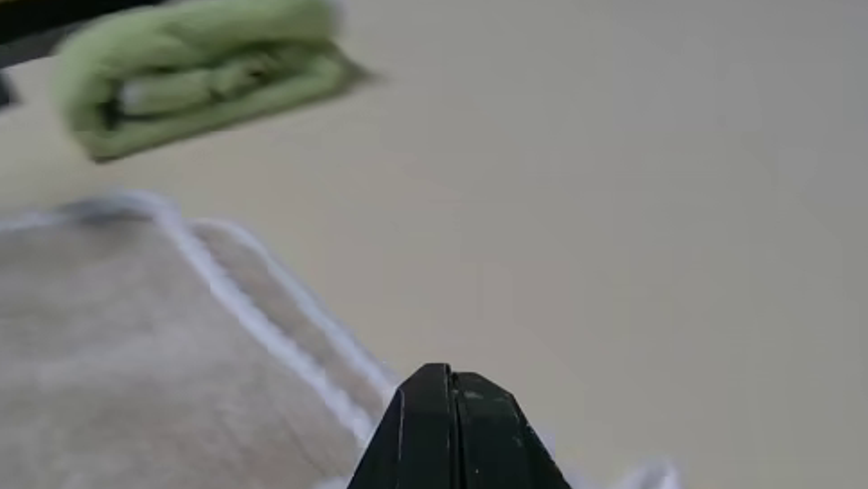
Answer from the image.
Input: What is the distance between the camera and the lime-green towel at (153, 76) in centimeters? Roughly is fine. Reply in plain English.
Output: Estimated at 40 cm.
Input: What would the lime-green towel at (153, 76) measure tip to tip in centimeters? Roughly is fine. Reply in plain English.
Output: around 17 cm
